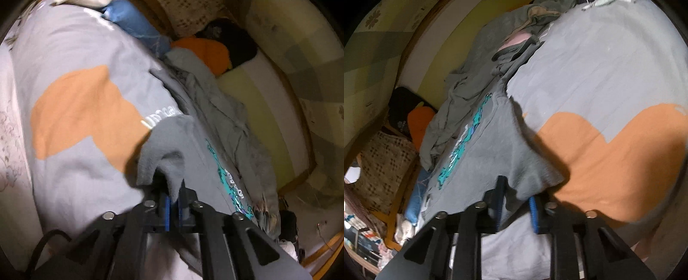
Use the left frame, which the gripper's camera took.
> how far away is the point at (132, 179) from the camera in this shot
around 9.8 cm
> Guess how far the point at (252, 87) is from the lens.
around 97.1 cm
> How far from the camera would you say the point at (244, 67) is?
around 93.2 cm
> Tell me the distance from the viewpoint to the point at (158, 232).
around 6.6 cm
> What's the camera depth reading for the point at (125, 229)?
around 5.6 cm
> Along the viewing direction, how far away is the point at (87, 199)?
around 6.3 cm
